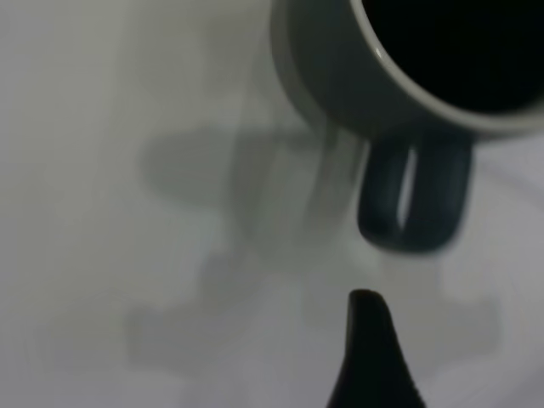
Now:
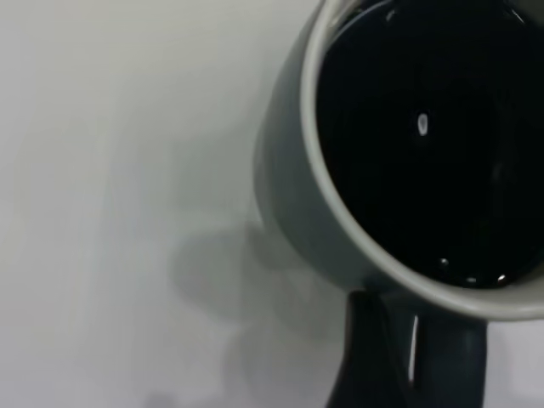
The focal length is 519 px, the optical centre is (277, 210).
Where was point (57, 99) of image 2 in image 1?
out of view
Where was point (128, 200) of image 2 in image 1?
out of view
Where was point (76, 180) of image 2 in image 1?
out of view
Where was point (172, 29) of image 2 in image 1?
out of view
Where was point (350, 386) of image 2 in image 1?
on the gripper
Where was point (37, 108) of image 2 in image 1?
out of view
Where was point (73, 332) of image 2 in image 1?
out of view
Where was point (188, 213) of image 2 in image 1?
out of view
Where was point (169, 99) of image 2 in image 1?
out of view
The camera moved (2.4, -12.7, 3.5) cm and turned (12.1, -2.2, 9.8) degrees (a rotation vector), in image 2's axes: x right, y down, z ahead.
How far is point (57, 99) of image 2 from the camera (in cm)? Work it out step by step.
Same point in image 1: out of view, so can't triangulate
Estimated depth ≈ 20.7 cm
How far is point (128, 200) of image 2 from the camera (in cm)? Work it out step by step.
Same point in image 1: out of view, so can't triangulate
Estimated depth ≈ 20.5 cm
